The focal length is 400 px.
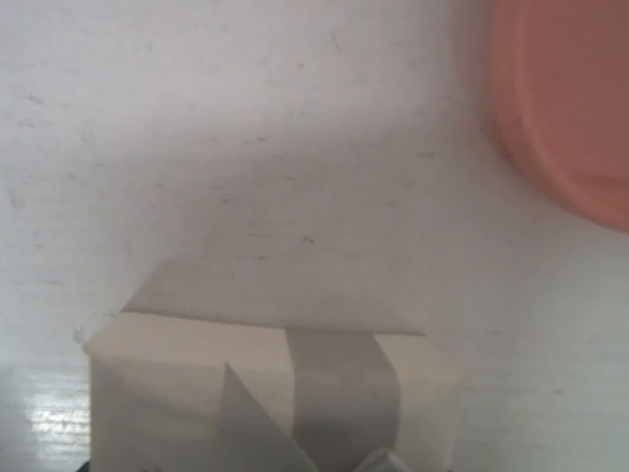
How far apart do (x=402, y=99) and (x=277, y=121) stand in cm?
2.7

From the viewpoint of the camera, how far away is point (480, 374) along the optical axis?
4.05 inches

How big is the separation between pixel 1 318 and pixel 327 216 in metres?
0.07

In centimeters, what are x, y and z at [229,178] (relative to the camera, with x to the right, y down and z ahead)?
(-1.9, -1.1, 8.4)

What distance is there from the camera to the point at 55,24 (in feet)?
0.24

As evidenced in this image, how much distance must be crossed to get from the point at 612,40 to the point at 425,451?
8.6 cm

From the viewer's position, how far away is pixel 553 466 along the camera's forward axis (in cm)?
11.1

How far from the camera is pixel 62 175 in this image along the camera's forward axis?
7.7cm

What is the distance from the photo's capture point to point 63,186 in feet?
0.25

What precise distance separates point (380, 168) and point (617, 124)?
0.167ft

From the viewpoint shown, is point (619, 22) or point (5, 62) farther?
point (619, 22)

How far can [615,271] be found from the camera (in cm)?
10.4

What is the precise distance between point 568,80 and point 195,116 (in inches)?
3.05

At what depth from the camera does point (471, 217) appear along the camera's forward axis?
3.77 inches

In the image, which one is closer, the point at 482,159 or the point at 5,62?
the point at 5,62

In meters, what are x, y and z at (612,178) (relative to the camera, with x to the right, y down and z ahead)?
(0.064, -0.011, 0.097)

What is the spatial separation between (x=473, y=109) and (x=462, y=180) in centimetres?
1.4

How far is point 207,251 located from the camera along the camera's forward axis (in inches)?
3.37

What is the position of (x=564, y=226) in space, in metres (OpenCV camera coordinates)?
(0.057, -0.002, 0.100)

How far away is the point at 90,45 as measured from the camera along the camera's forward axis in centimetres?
7.4
